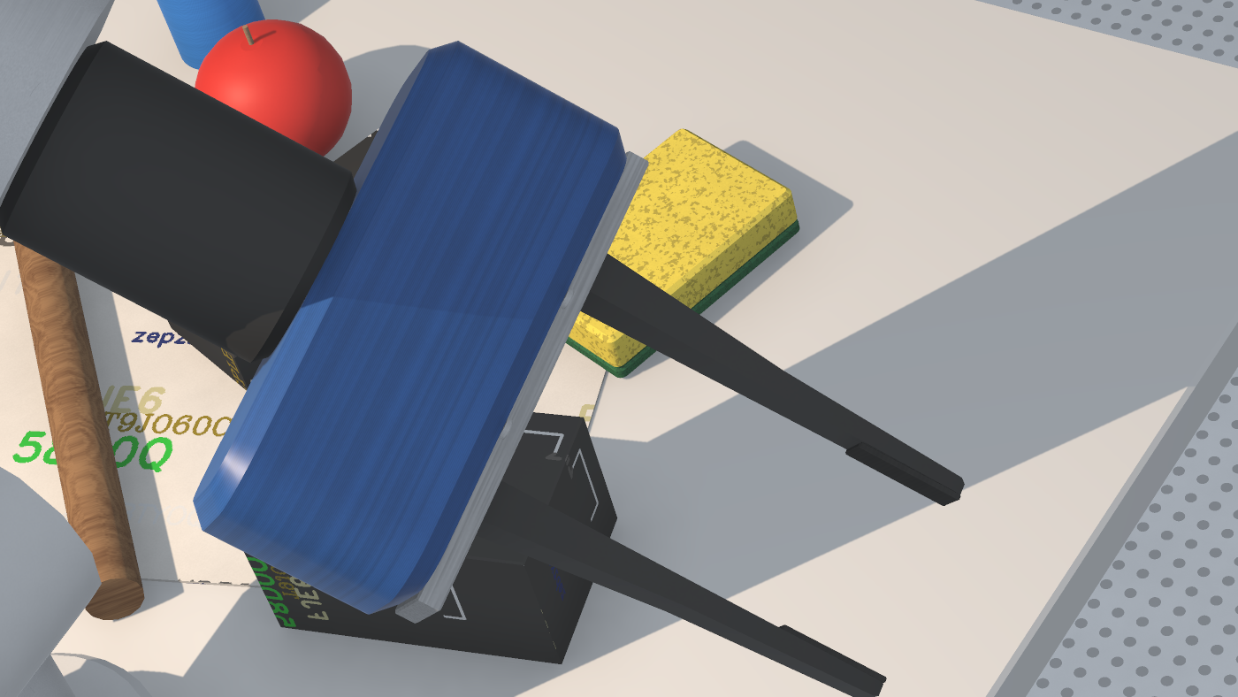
**Question:** Could you work out the distance between the spot at pixel 473,109 and the spot at pixel 657,375?
Options: 1.094 m | 0.569 m
**Answer:** 0.569 m

**Question:** Could you work out the distance between the spot at pixel 49,357 and the spot at pixel 834,667?
Options: 1.080 m | 0.672 m
**Answer:** 0.672 m

**Question:** Could you work out the distance between the spot at pixel 866,179 and the spot at pixel 529,232?
Options: 0.634 m | 0.910 m
**Answer:** 0.634 m

**Question:** Quick one: depth of the spot at pixel 49,357?
Options: 1.252 m | 2.342 m | 8.200 m | 4.383 m
**Answer:** 1.252 m

**Question:** Between the spot at pixel 473,109 and the spot at pixel 866,179, which is nearer the lens?
Options: the spot at pixel 473,109 | the spot at pixel 866,179
**Answer:** the spot at pixel 473,109

**Question:** Tell which is farther away: the spot at pixel 529,232 or the spot at pixel 657,375.
Options: the spot at pixel 657,375 | the spot at pixel 529,232
**Answer:** the spot at pixel 657,375

**Question:** what depth is the spot at pixel 834,667 at
Options: 0.655 m | 0.235 m | 0.330 m | 0.465 m
**Answer:** 0.655 m

